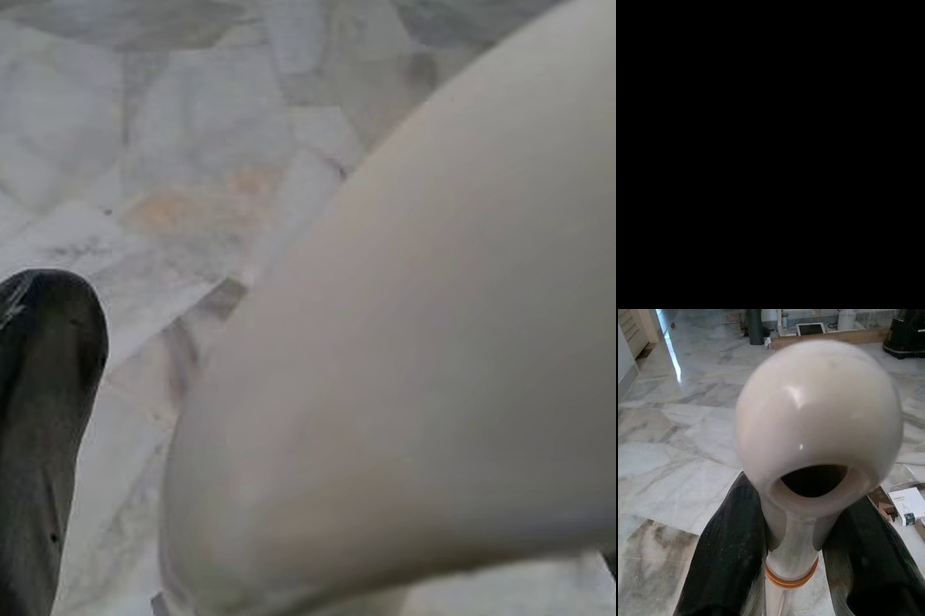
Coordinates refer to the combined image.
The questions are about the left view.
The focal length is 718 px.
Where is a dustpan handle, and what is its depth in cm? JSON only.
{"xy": [511, 337], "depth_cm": 5.1}
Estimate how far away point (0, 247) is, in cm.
106.5
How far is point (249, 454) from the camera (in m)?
0.065
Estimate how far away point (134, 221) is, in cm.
110.7
